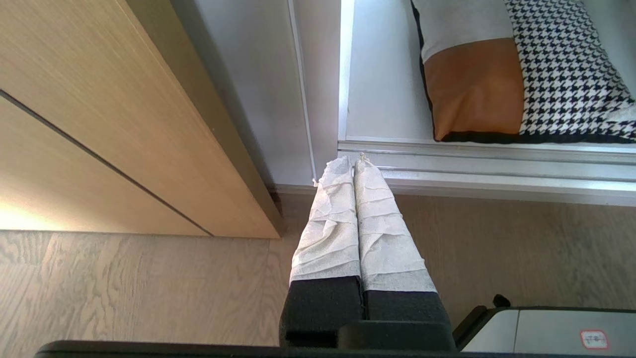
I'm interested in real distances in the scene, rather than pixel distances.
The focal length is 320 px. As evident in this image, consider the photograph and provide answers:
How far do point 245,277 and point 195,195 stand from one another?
0.959ft

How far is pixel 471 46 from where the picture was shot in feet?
2.248

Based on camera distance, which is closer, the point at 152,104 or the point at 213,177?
the point at 152,104

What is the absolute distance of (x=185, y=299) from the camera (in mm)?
684

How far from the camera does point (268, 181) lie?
69.3 centimetres

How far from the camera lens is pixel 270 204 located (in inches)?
23.18

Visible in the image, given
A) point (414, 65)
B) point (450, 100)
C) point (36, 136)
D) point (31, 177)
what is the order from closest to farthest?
point (36, 136), point (31, 177), point (450, 100), point (414, 65)

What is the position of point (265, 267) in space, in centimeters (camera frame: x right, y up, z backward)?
(-11.4, -18.3, -70.8)

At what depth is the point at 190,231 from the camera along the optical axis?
27.20 inches

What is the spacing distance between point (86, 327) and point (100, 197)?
13.83 inches

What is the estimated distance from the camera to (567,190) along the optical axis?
707 millimetres

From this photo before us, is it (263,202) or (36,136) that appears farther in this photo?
(263,202)

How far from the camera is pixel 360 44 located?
865 mm

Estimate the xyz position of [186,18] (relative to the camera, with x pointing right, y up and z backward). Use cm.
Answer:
(-12.8, 16.1, -31.6)

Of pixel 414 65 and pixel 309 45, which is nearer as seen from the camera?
pixel 309 45

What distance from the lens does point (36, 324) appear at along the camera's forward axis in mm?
678

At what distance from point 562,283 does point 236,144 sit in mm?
726

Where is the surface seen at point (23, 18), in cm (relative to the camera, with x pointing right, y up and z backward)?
(-18.0, 10.1, -20.0)

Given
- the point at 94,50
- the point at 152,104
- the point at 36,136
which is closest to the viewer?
the point at 94,50

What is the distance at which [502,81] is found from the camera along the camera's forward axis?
641 mm

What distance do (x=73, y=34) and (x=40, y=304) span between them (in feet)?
2.432

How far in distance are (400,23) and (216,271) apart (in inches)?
31.13

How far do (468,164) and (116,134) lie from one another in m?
0.667
